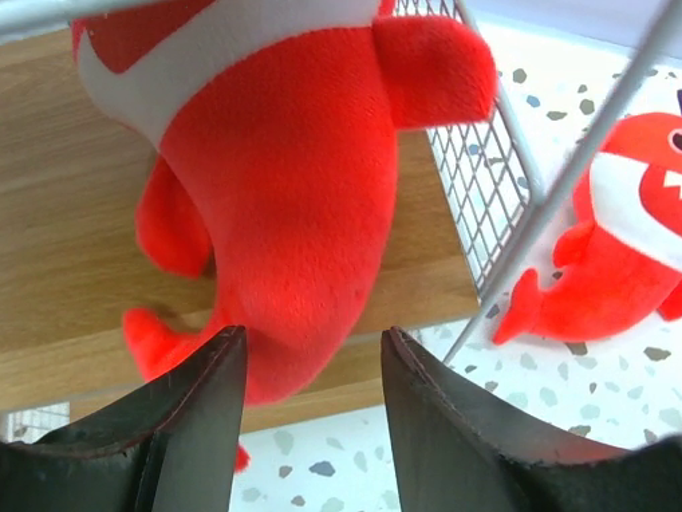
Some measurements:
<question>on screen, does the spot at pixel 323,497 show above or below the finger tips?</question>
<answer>below</answer>
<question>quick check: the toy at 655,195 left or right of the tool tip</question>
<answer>right</answer>
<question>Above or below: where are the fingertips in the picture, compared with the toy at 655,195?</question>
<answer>below</answer>
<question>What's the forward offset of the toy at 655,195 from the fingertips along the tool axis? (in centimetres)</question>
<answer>19.6</answer>
